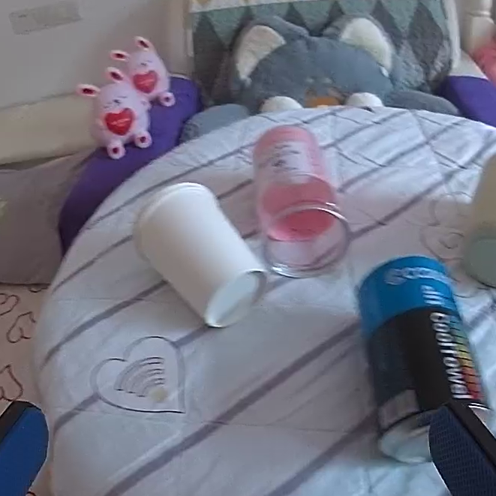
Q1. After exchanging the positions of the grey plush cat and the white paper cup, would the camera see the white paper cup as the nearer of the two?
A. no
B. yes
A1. A

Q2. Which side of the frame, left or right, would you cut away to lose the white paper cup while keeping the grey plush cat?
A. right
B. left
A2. B

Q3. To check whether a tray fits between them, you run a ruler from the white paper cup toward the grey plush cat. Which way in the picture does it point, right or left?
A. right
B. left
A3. A

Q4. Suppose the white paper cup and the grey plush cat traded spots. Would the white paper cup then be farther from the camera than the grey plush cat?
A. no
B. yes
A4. B

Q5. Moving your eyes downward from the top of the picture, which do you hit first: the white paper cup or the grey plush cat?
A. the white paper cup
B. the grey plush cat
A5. B

